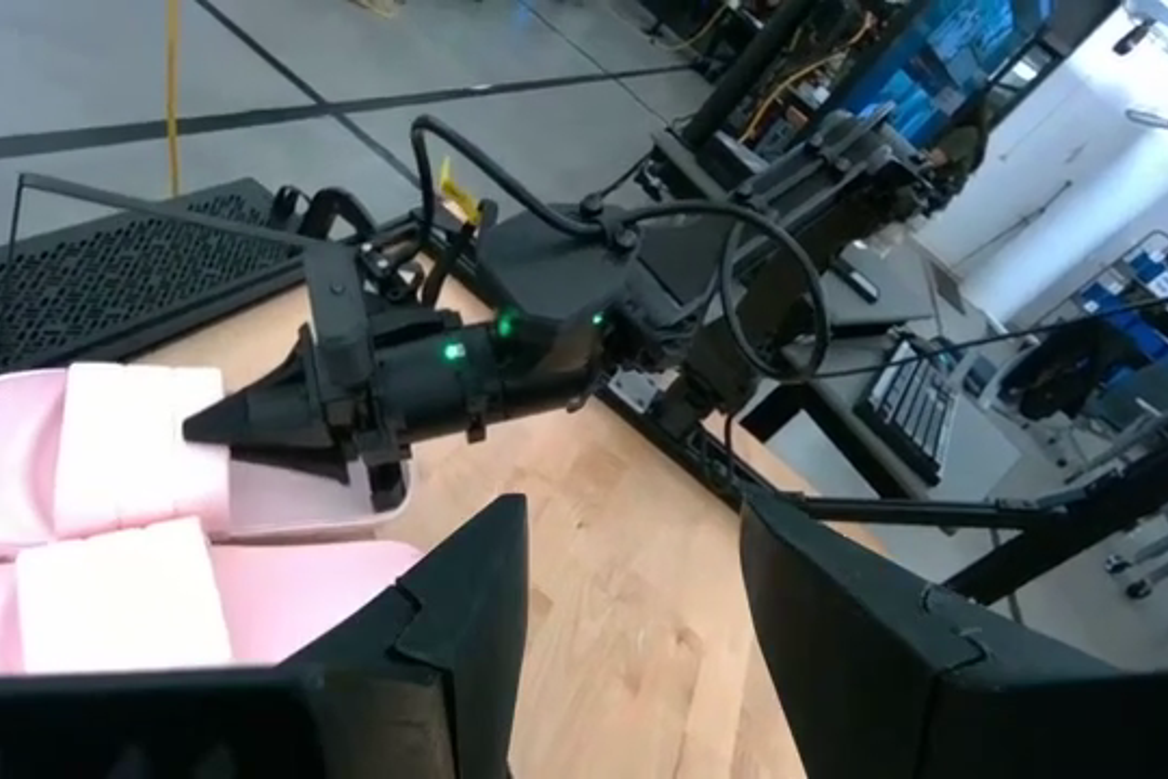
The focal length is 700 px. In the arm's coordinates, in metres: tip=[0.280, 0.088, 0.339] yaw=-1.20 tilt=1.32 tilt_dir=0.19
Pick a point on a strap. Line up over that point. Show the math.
Strap: pixel (120, 429)
Spot straight below the gripper: below the picture
Offset right in the picture ~ -0.117 m
Offset up in the picture ~ 0.186 m
Picture right, in the arm's axes = (cos(yaw), sin(yaw)) = (cos(-1.20), sin(-1.20)) = (0.362, -0.932)
Picture up, in the arm's axes = (-sin(yaw), cos(yaw)) = (0.932, 0.362)
Move = offset right * picture right + offset up * picture up = -0.117 * (0.362, -0.932) + 0.186 * (0.932, 0.362) = (0.131, 0.176) m
Target = tip + move = (0.280, 0.088) + (0.131, 0.176) = (0.411, 0.264) m
Distance to move = sqrt(0.131**2 + 0.176**2) = 0.219 m
Lined up before moving (within 0.02 m)? 0.219 >= 0.02, so no
